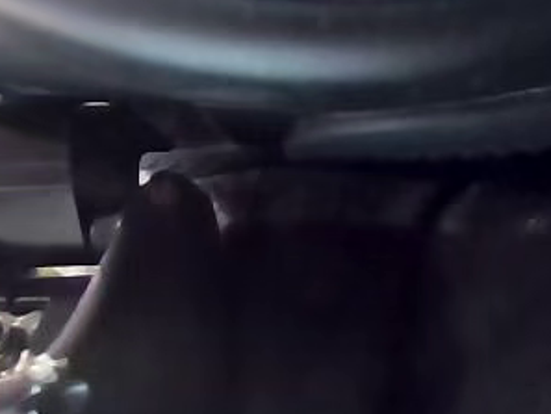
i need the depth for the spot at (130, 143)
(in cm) From the viewpoint of this photo, the spot at (130, 143) is 8.1 centimeters away.
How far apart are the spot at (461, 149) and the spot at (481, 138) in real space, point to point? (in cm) From the spot at (461, 149) to the spot at (481, 138) it is 0.4 centimeters.
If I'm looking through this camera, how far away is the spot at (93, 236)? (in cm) Looking through the camera, the spot at (93, 236) is about 7.9 centimeters away.
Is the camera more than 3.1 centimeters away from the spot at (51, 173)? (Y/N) Y
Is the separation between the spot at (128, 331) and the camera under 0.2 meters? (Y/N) Y
